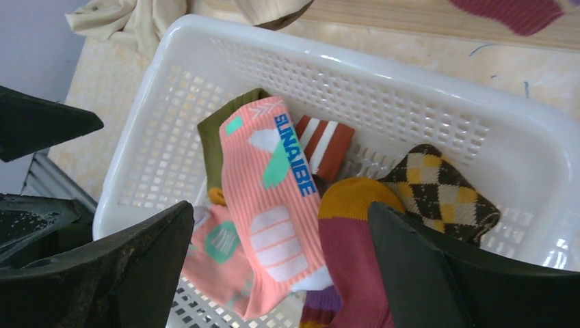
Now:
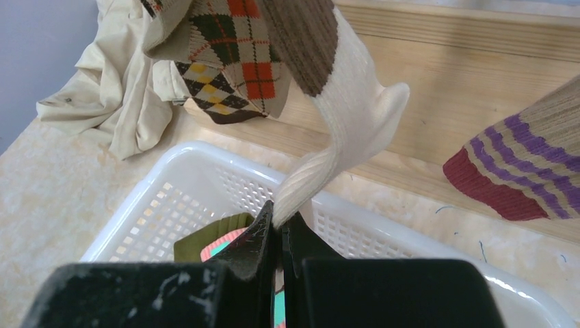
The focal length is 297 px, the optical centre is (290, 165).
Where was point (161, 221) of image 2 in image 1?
[178, 104]
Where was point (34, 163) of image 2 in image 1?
[95, 78]
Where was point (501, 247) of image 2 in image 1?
[556, 84]
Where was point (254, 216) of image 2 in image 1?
[268, 91]
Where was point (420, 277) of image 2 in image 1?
on the gripper
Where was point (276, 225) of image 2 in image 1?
on the gripper
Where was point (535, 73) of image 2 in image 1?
out of view
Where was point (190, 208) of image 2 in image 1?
[205, 90]
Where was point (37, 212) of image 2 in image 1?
[106, 119]
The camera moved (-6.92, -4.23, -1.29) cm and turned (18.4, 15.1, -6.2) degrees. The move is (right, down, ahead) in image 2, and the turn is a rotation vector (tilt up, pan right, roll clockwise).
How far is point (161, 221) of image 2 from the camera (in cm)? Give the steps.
Match in image 1: (178, 104)
Lens distortion: small
Without the rotation = (178, 104) rotated by (-18.4, -15.1, 6.2) degrees = (83, 181)
Shift in x = 83 - 161 = -78 px
Pixels from centre = 83 - 290 = -207 px
Depth = (focal length * move right - pixels from centre * move ahead) / shift = (297 * (-6.92) - (-207) * (-1.29)) / (-78) = (-2055.24 - 267.03) / (-78) = -2322.27 / (-78) = 29.8 cm
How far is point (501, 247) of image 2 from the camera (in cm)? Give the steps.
Match in image 1: (556, 84)
Lens distortion: small
Without the rotation = (556, 84) rotated by (-18.4, -15.1, 6.2) degrees = (437, 207)
Shift in x = 437 - 501 = -64 px
Pixels from centre = 437 - 290 = 147 px
Depth = (focal length * move right - pixels from centre * move ahead) / shift = (297 * (-6.92) - 147 * (-1.29)) / (-64) = (-2055.24 - (-189.63)) / (-64) = -1865.61 / (-64) = 29.2 cm
